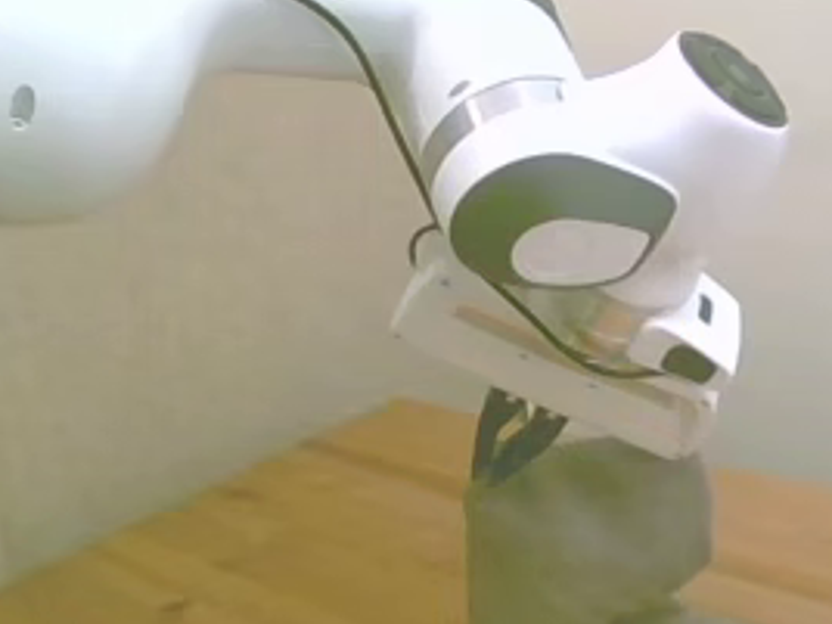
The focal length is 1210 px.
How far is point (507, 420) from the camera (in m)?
0.762
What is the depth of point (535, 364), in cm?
71.8
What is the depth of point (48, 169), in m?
0.429
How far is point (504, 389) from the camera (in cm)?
74.5
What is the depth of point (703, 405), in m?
0.708
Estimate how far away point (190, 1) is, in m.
0.489
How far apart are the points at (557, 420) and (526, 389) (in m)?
0.036
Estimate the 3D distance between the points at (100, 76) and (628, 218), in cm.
23.9
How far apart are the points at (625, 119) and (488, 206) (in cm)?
7.6
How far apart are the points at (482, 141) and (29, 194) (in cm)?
19.4
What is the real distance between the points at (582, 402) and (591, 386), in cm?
1.5
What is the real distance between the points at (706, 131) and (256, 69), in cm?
21.7
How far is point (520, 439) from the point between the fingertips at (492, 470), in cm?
5.2
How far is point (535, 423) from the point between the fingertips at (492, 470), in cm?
7.1
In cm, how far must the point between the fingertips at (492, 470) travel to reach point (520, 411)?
7.6
